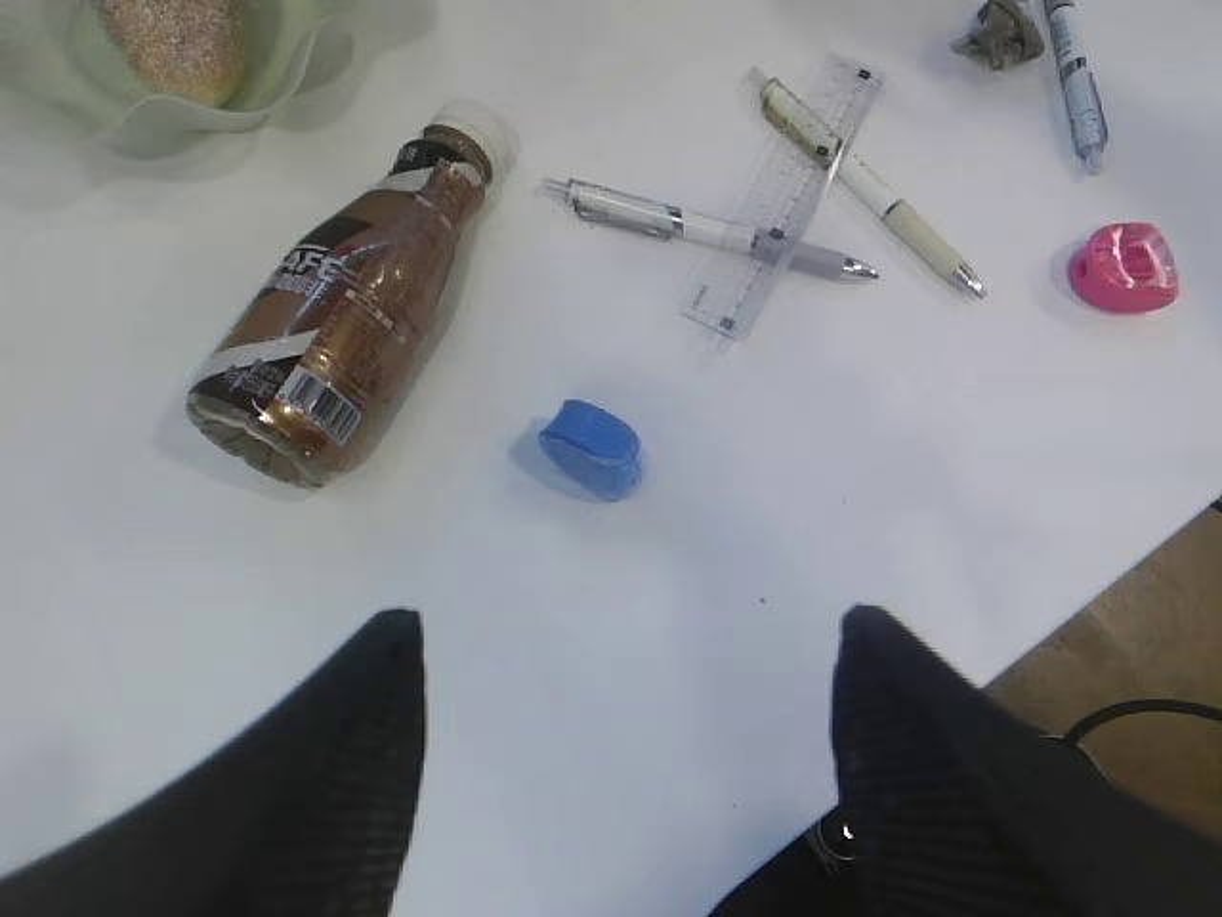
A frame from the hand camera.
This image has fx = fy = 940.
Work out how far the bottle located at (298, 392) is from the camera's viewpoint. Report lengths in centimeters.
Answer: 30.9
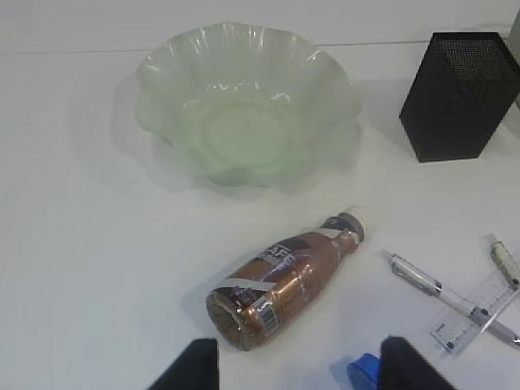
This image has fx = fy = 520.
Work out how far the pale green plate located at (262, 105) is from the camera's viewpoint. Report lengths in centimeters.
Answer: 57.3
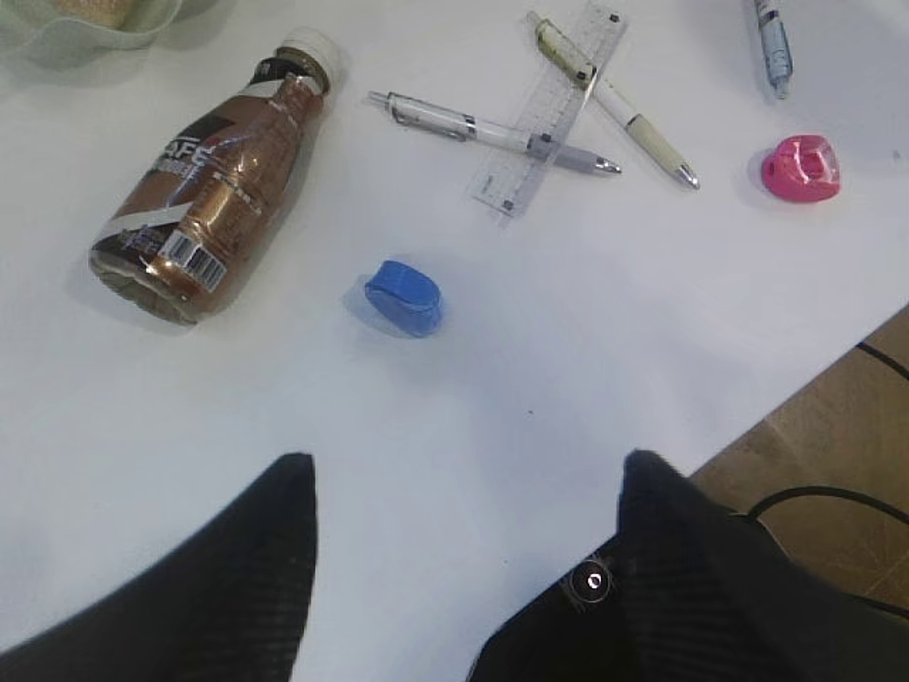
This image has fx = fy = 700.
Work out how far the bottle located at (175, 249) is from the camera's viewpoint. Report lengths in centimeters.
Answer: 29.8
